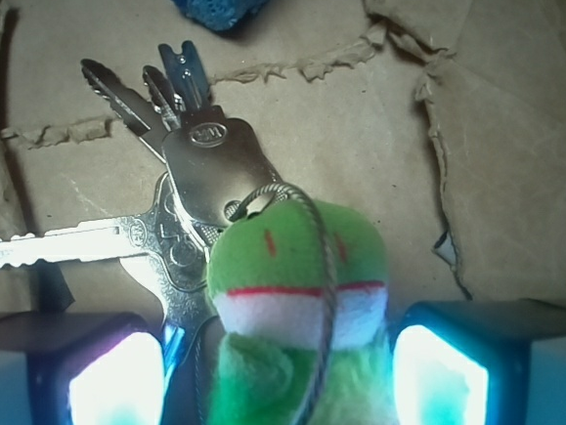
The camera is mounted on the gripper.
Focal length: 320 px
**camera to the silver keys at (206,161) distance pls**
8 cm

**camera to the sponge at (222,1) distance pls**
7 cm

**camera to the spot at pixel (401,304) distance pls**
8 cm

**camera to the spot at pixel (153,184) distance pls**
8 cm

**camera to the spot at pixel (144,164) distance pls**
8 cm

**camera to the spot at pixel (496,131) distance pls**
9 cm

